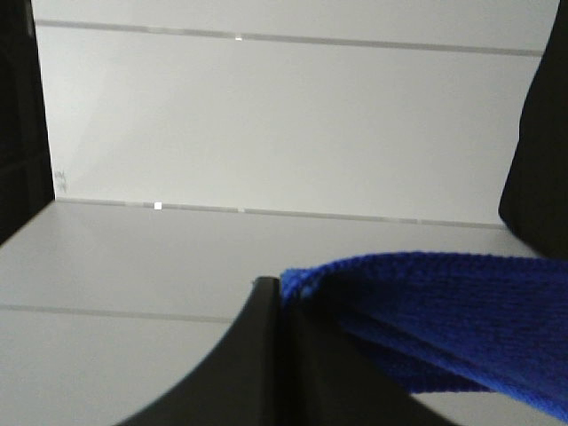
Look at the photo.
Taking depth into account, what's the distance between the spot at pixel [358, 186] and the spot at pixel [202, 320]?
517 mm

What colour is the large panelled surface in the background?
The panelled surface is white or light grey.

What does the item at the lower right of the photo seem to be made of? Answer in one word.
Fabric

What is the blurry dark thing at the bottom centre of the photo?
It looks like part of the gripper, seen out of focus close to the camera.

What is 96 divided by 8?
96 divided by 8 is 12.

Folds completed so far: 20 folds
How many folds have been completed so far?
So far, 20 folds have been completed.

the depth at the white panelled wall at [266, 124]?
1038 mm

